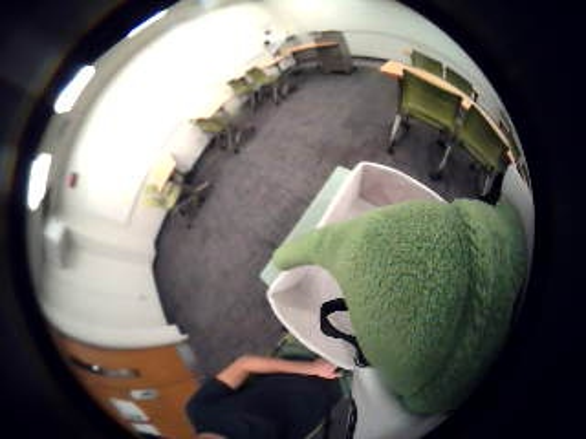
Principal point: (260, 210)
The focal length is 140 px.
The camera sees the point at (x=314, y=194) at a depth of 1.32 m.
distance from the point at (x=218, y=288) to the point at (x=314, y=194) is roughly 1.51 m
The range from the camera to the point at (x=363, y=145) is 1.19 m.
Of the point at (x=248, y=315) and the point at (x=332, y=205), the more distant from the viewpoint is the point at (x=248, y=315).
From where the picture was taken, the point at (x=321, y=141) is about 1.48 m away.
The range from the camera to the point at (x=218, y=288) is 1.54 m.
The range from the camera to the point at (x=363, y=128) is 1.24 m.
